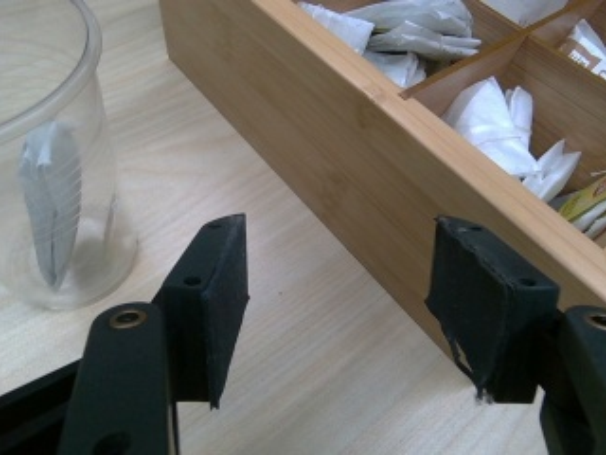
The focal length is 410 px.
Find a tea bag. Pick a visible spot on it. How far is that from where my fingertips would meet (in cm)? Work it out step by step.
Where the fingertips would meet: at (341, 255), depth: about 11.4 cm
Tea bag: at (48, 165), depth: about 9.3 cm
Ahead = object depth - fingertip depth = 9.3 - 11.4 = -2.1 cm
Right of the fingertips: about -6.8 cm
Down from the fingertips: about -2.2 cm
Distance = sqrt(ahead^2 + right^2 + down^2) = sqrt((-2.1)^2 + (-6.8)^2 + (-2.2)^2) = 7.4 cm
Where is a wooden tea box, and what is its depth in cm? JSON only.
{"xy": [349, 135], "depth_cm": 14.1}
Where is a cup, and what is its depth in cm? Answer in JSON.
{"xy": [12, 200], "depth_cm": 9.3}
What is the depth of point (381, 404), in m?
0.148
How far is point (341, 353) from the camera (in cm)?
15.6
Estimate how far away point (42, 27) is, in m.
0.113
